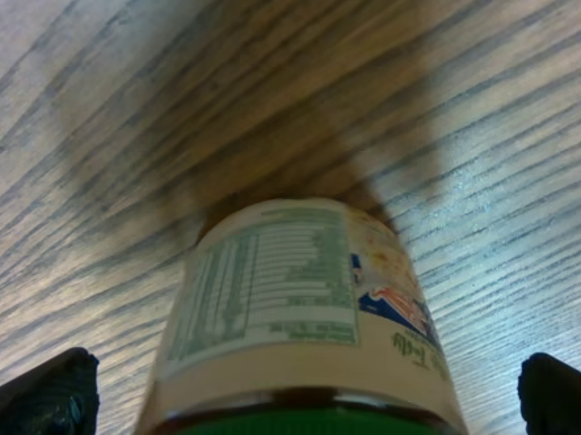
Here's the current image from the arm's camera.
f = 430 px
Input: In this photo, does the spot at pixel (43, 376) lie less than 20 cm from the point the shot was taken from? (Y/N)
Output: Y
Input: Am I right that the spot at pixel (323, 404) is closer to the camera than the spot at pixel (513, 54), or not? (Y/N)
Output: Y
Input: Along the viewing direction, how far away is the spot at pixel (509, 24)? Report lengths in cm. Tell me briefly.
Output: Roughly 8.9 cm.
